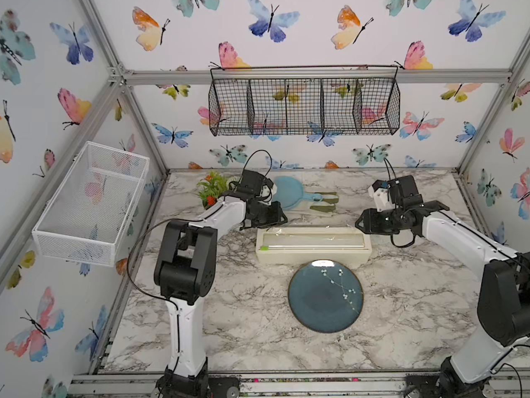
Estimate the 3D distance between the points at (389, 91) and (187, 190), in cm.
78.2
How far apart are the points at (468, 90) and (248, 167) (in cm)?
82.7
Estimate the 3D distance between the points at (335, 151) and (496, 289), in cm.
82.0
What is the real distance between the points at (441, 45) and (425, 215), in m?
0.564
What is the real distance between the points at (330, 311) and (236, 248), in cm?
35.8
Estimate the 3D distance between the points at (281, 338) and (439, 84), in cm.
90.4
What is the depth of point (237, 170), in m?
1.248
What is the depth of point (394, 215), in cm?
76.9
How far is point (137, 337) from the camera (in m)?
0.846
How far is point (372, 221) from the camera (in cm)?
81.7
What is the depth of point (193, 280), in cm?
55.0
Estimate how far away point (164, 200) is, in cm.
115.6
